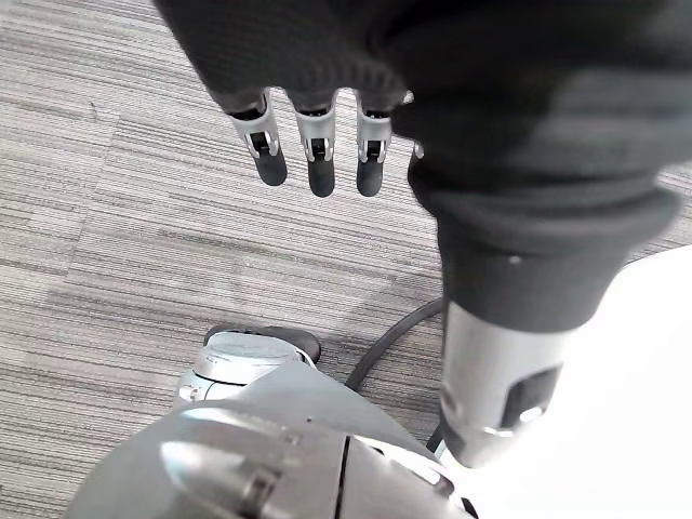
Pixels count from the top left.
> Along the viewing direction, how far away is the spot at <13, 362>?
51.1 cm
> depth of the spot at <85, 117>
55.5 cm
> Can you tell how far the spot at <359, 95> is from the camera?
14.1 cm
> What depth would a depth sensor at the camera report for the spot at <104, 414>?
52.2 cm
